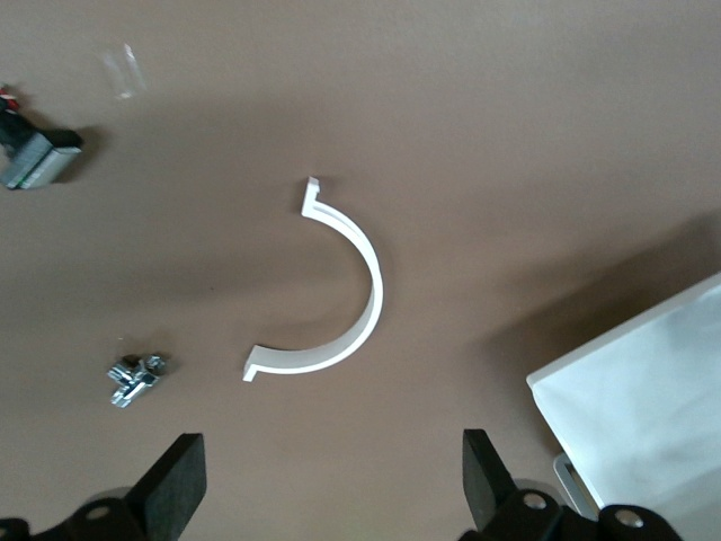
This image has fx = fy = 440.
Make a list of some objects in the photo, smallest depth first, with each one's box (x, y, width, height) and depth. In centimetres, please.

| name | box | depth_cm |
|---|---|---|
| clear plastic piece | [100, 43, 46, 56] | 30.1 |
| shiny metal connector | [107, 354, 59, 54] | 39.8 |
| white curved plastic part | [243, 177, 140, 204] | 40.3 |

